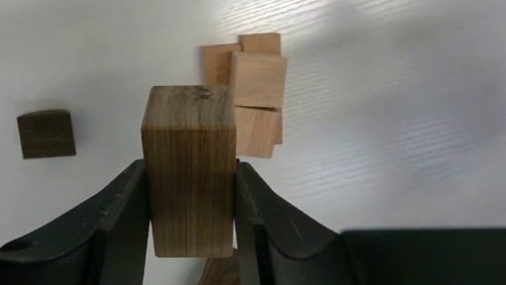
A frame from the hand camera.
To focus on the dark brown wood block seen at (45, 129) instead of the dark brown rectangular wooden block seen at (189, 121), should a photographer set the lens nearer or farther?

farther

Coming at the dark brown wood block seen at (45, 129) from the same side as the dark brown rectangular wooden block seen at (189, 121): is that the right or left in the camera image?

right

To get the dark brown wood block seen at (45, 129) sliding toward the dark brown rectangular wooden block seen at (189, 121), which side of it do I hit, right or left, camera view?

left

